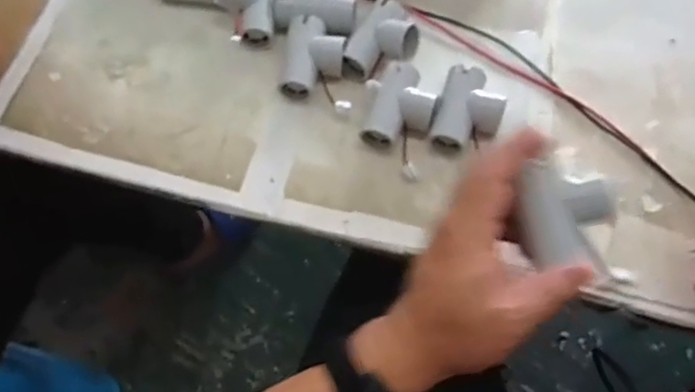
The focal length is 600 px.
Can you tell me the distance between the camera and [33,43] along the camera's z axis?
59.1 centimetres

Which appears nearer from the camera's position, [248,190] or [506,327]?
[506,327]

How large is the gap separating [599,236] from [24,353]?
3.392ft

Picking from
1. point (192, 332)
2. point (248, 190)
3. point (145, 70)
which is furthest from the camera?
point (192, 332)

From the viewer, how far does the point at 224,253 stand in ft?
4.096

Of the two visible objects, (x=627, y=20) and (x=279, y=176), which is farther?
(x=627, y=20)

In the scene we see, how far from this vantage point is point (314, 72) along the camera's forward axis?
53.6 cm

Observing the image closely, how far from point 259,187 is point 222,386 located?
0.782 meters

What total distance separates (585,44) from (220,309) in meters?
0.905

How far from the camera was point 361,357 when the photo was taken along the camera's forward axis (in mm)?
372

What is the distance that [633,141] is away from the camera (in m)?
0.520

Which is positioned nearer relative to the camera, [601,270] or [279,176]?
[601,270]

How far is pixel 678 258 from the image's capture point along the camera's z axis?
1.562ft

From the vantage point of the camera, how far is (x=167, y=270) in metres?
1.229

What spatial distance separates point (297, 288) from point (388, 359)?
0.899 m

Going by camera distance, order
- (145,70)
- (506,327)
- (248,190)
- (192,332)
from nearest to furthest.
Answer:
1. (506,327)
2. (248,190)
3. (145,70)
4. (192,332)

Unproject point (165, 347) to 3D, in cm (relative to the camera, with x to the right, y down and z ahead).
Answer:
(-36.4, 30.3, 120.3)

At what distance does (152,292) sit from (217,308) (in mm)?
135

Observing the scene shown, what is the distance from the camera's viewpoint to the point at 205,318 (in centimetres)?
122.5

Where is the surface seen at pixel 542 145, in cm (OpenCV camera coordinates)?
(12.3, -3.2, 38.1)

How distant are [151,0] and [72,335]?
848 millimetres

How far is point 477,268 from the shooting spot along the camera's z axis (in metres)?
0.358

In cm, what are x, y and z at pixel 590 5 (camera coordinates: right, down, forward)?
(23.4, -18.4, 58.1)
